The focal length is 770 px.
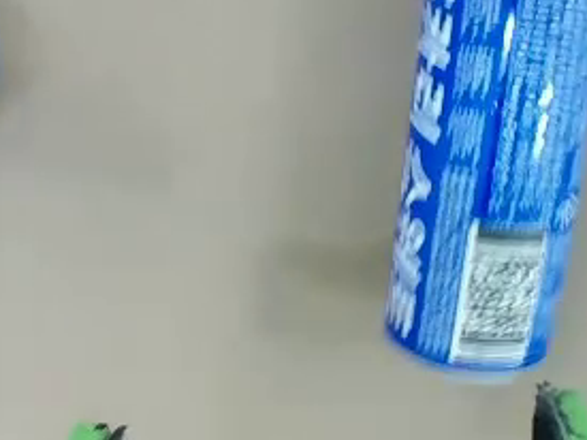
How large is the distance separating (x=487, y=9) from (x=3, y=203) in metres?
0.189

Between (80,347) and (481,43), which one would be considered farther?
(80,347)

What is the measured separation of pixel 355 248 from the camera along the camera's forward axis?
10.28 inches

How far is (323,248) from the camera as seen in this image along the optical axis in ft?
0.862

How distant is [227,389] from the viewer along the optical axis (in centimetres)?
28.3

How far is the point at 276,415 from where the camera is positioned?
28.3 centimetres

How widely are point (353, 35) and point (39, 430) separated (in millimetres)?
204

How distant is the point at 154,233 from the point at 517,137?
0.135 m

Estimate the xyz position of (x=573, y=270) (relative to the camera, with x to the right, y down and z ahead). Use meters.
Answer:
(0.096, 0.017, 0.252)

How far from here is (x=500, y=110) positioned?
19.2 cm

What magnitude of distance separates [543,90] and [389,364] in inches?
4.80

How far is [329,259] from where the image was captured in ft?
0.864

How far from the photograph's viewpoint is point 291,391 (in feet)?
0.917

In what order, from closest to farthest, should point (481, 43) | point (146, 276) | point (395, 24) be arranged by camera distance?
point (481, 43)
point (395, 24)
point (146, 276)

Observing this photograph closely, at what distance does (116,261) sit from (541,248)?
0.152 meters

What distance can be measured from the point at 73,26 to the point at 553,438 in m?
0.208

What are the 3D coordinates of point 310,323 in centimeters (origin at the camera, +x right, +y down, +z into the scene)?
(0.6, 3.7, 27.1)

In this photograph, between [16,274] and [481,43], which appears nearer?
[481,43]

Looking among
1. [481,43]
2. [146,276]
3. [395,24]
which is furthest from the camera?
[146,276]

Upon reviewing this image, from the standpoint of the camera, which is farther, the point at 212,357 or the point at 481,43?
the point at 212,357

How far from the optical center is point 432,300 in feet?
0.698

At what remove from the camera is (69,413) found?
0.297 metres

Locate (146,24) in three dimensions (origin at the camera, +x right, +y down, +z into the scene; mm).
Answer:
(-50, -66, 251)
